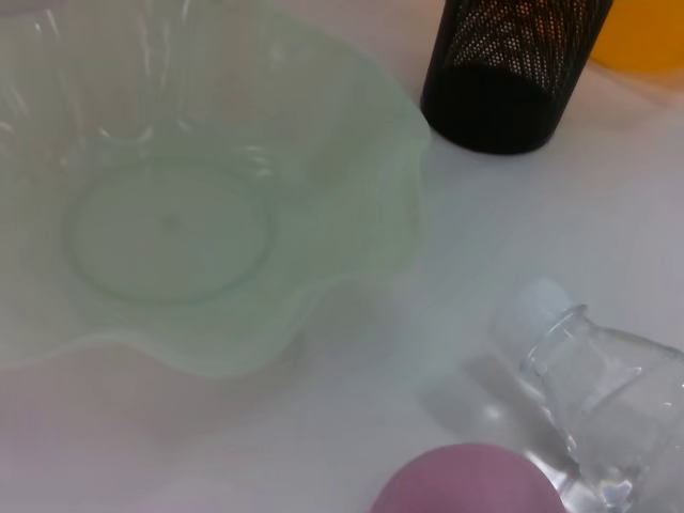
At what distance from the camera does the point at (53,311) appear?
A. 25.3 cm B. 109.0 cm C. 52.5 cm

A

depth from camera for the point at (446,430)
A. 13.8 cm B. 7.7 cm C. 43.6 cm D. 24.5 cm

D

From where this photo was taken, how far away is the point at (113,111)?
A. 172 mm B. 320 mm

B

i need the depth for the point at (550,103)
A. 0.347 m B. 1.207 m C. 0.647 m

A

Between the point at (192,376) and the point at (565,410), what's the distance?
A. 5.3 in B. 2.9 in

A

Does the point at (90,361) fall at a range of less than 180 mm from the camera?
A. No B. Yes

A

